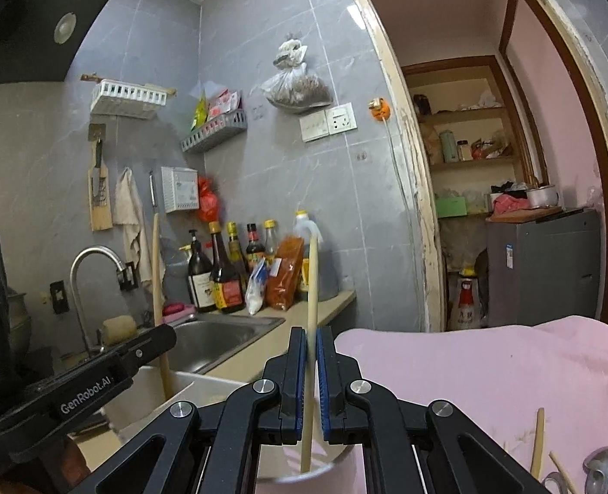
the pink cloth at [482, 366] depth estimate ... 255 mm.
depth to the spot at pixel [516, 363] ... 230 mm.
estimated depth of the spot at pixel [193, 332] ... 701 mm.
